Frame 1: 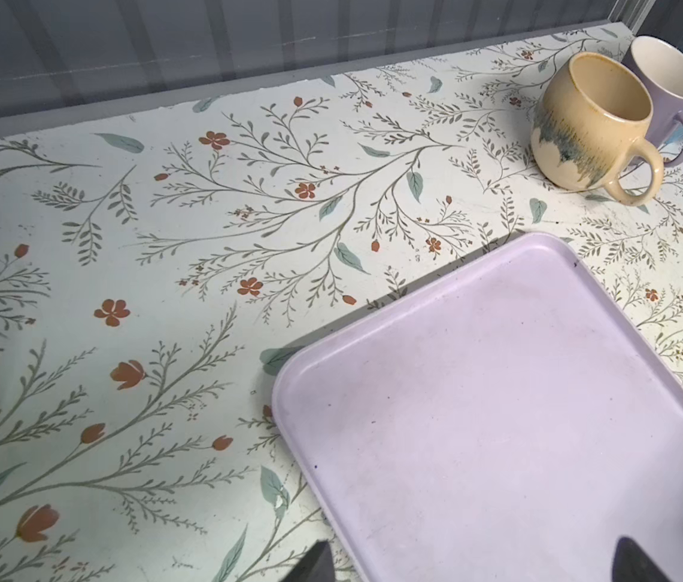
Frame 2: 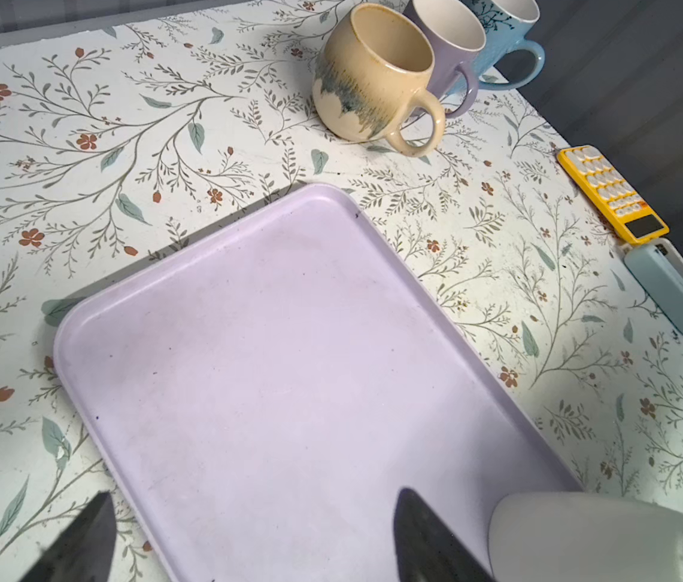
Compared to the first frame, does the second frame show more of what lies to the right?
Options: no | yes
yes
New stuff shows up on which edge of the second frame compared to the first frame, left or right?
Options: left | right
right
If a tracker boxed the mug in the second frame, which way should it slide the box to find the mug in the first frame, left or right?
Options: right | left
right
